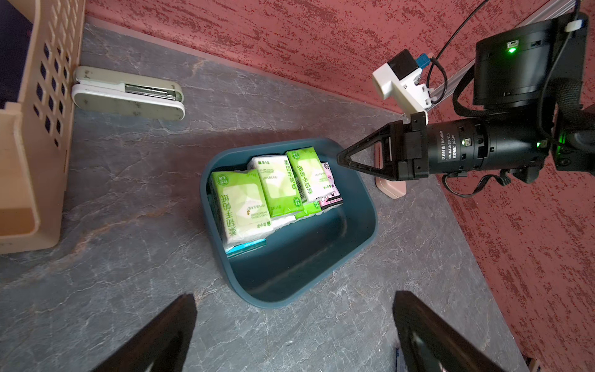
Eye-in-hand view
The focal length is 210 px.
Sideways adjustment for the green-and-white packet seen at (315, 188)? In cm, please. Just the number. Positive means right. +2.7
Is the gripper going to be short of the green packet seen at (279, 186) even after moving 35 centimetres in the direction it points? Yes or no? no
What's the along-axis gap between the gripper tips and the green-and-white packet seen at (315, 188)? In cm, please. Just the number. 19.4
Do we move right or left to line up with the green packet seen at (279, 186)? left
